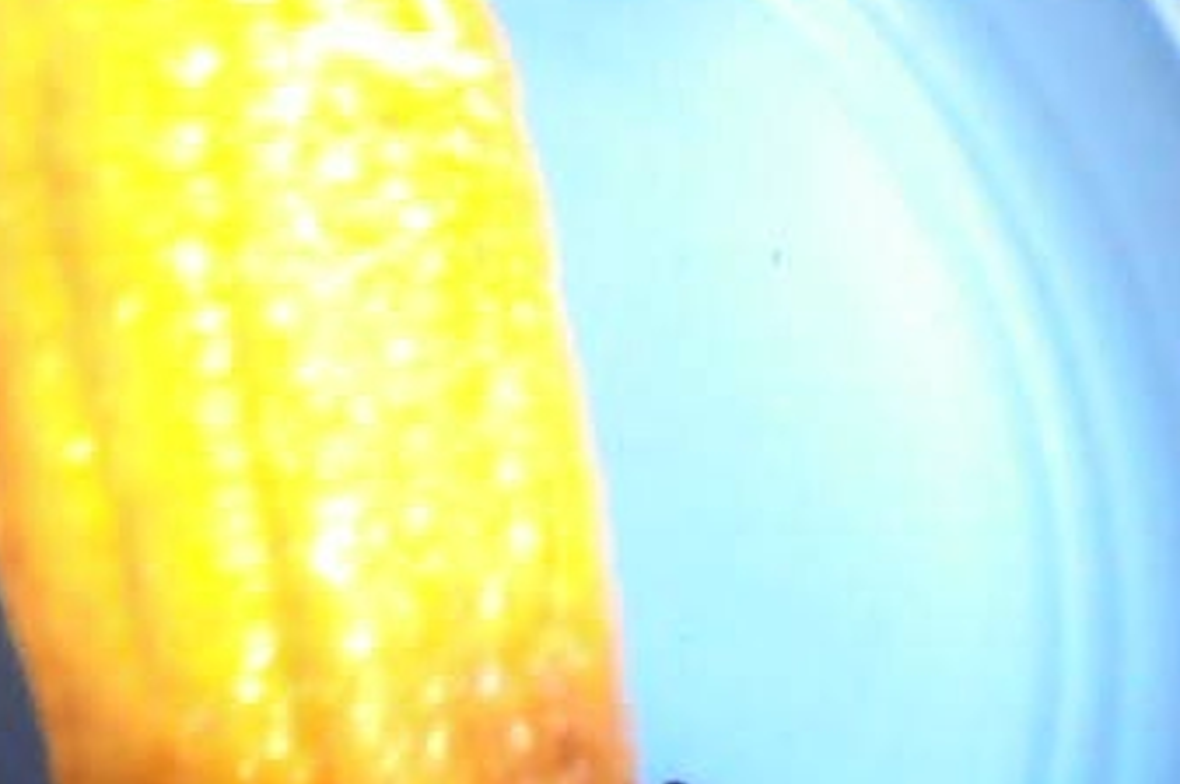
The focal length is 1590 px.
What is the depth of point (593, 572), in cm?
11.2
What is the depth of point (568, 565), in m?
0.11
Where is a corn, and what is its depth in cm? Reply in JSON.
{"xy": [222, 204], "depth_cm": 9.9}
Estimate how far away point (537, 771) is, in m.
0.10
